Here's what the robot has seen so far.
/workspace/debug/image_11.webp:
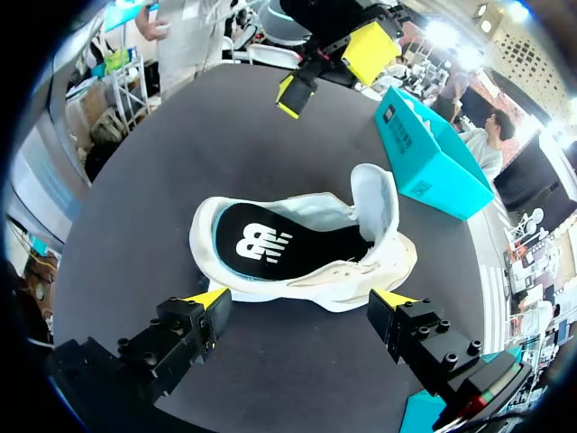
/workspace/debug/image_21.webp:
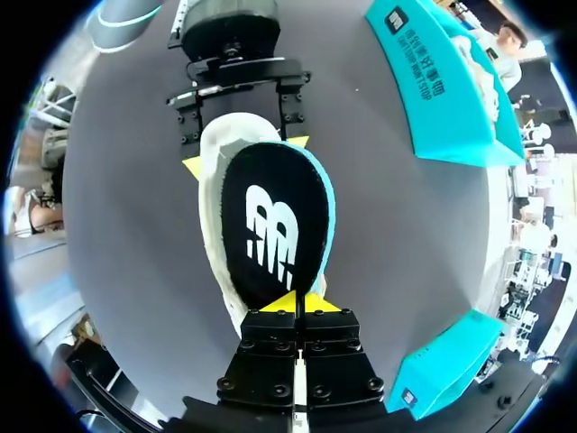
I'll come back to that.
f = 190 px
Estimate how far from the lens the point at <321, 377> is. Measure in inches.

2.0 in

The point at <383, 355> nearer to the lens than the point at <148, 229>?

no

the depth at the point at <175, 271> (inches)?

7.7 in

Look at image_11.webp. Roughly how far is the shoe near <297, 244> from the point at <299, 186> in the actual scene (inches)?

6.2 in

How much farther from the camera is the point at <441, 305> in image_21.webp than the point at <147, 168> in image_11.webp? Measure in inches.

1.9 in

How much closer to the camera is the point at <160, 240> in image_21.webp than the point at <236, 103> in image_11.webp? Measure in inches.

8.3 in

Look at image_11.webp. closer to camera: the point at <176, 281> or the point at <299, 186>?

the point at <176, 281>

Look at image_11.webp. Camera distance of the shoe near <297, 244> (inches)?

6.9 in

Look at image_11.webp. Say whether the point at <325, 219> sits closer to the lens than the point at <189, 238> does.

yes

